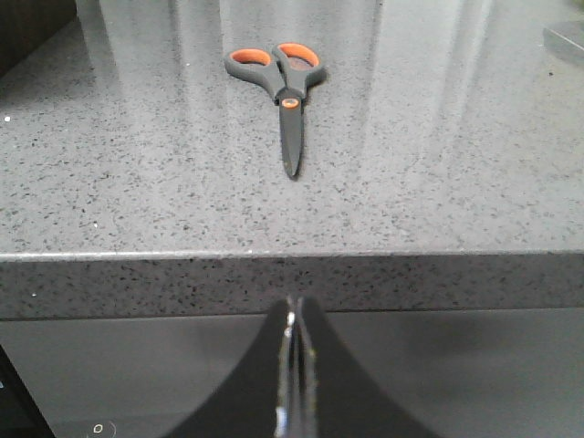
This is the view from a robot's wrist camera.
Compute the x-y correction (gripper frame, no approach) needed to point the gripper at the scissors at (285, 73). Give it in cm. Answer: left: 0.5 cm, up: 4.8 cm
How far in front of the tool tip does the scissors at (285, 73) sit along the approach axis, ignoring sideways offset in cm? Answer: about 25.8 cm
